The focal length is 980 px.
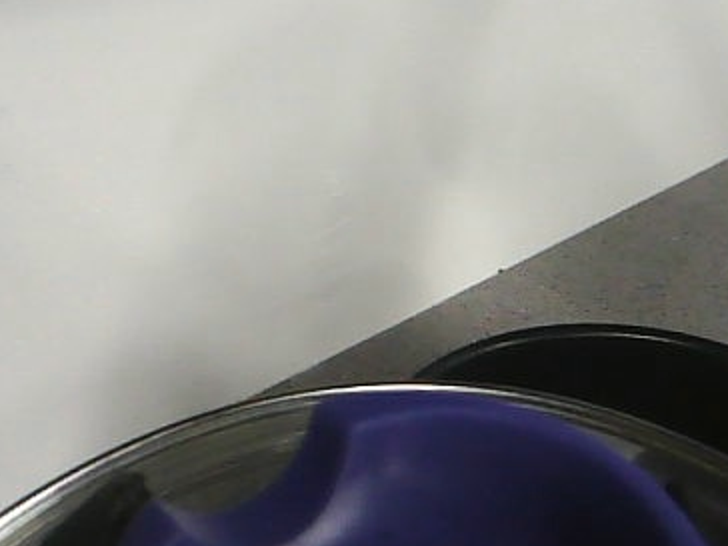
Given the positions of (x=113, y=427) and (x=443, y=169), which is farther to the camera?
(x=443, y=169)

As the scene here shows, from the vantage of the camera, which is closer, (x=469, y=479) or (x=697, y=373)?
(x=469, y=479)

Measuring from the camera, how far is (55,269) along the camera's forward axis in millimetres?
427

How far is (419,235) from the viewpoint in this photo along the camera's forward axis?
580mm

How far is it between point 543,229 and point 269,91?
0.880 ft

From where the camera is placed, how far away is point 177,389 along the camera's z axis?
0.504m

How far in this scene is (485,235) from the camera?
2.050ft

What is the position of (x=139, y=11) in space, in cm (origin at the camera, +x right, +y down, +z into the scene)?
(-9.1, -10.6, 40.3)

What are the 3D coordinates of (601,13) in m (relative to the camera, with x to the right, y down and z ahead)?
(0.146, -0.160, 0.604)

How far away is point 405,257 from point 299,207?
97 mm

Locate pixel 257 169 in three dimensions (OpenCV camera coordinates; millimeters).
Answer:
(-52, -50, 477)

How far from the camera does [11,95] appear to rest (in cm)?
38.3

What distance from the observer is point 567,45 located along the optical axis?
1.953 ft

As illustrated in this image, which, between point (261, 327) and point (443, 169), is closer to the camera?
point (261, 327)

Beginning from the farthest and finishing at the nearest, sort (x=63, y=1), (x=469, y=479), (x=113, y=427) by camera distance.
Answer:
(x=113, y=427), (x=63, y=1), (x=469, y=479)

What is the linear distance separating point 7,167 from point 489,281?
33.6cm

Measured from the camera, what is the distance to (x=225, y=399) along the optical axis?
53.2 cm

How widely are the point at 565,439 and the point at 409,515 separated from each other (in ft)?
0.059

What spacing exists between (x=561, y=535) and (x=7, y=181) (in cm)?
34.4

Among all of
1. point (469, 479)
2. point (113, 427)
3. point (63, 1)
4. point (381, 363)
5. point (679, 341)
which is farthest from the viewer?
point (381, 363)

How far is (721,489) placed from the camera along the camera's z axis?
0.219 metres

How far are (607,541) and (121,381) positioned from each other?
0.408 metres

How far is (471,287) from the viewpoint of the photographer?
25.08 inches
